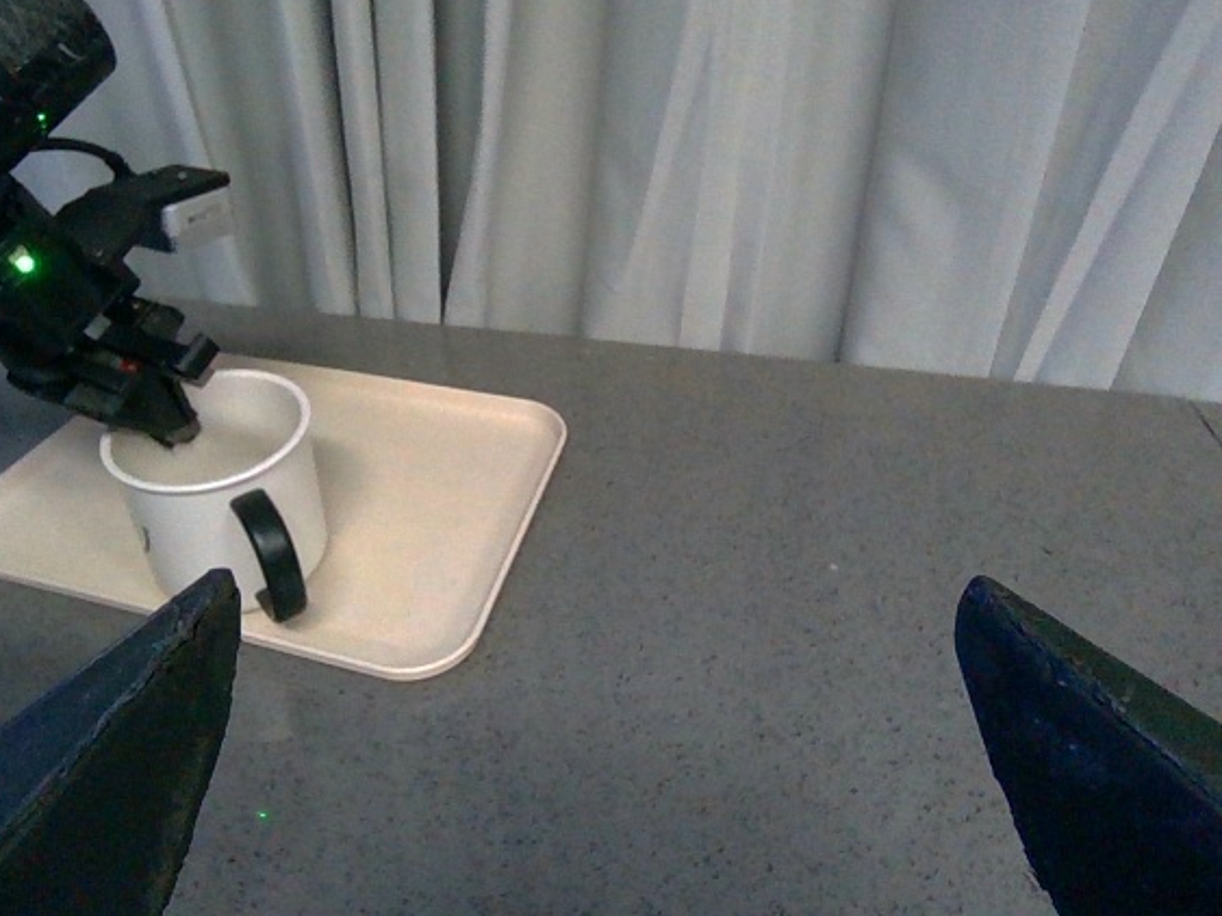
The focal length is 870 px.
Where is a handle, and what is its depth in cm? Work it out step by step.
Position in the image: (283, 600)
Endpoints: (253, 490), (289, 617)
Span in the image = sqrt((289 - 253)^2 + (617 - 490)^2) = 132 px
Real span: about 5.9 cm
Depth = focal length * real span / span in the image = 870 * 5.9 / 132 = 38.9 cm
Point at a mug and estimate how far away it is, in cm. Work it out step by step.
Position in the image: (231, 498)
Endpoints: (145, 543), (313, 467)
Span in the image = sqrt((313 - 145)^2 + (543 - 467)^2) = 184 px
Real span: about 8.7 cm
Depth = focal length * real span / span in the image = 870 * 8.7 / 184 = 41.1 cm
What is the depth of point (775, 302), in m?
0.620
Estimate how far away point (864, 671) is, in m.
0.387
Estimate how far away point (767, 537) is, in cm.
46.5
